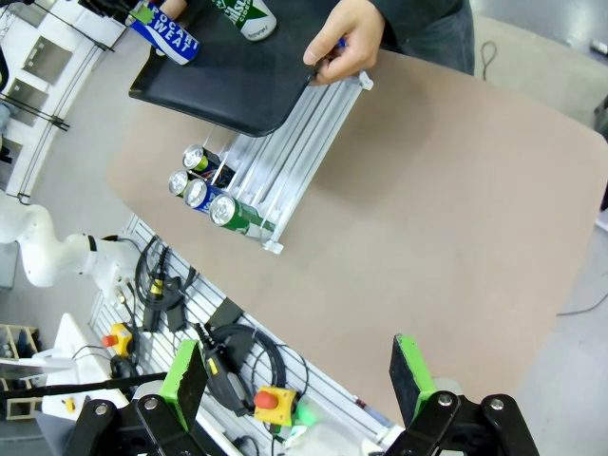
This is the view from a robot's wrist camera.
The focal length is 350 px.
- For my lab report, what is the width of the green can @ (239, 218) (cm)? Round it. Just the number.
= 5
